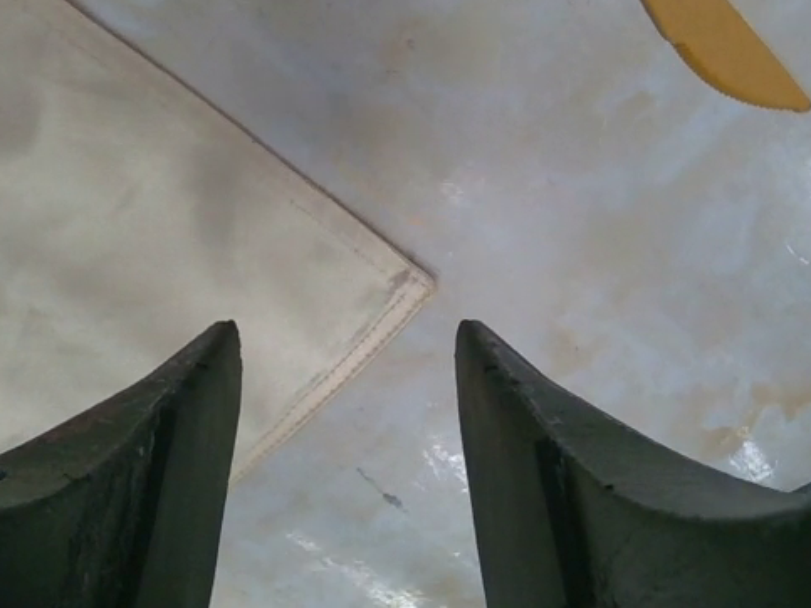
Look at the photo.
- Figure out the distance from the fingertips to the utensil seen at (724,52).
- About 104 mm
